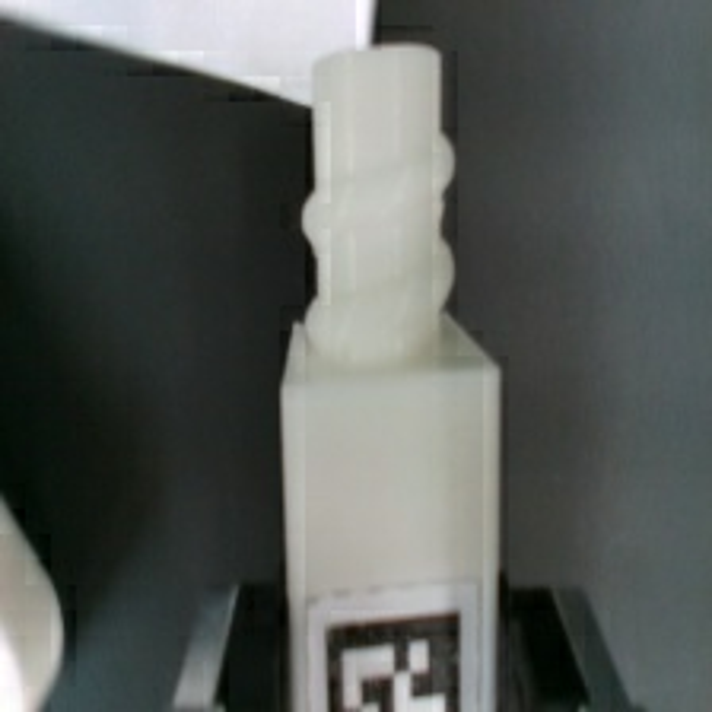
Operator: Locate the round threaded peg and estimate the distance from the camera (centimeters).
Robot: [383, 192], 7 centimetres
